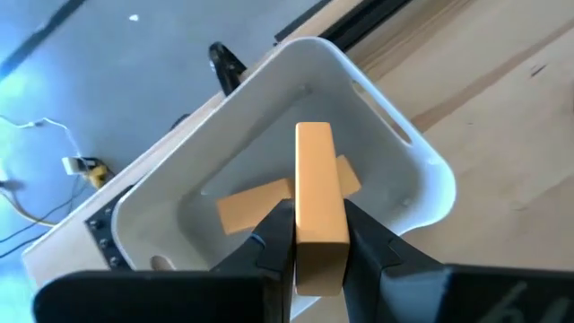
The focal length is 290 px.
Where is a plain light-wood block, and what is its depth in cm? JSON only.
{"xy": [321, 236], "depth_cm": 8.3}
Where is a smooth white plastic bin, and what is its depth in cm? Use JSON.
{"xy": [234, 155], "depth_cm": 26.6}
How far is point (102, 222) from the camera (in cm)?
27.9
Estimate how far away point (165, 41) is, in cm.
128.7
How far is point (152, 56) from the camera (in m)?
1.30
